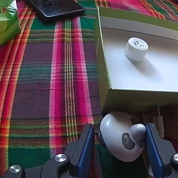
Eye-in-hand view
From the lens, the small white jar @ (136, 49) is about 176 mm away.
The white rounded gadget @ (121, 137) appears at a camera distance of 106 mm.
Measured from the camera, point (26, 112) is 135 mm away.
Looking through the camera, point (131, 66) is about 183 mm away.
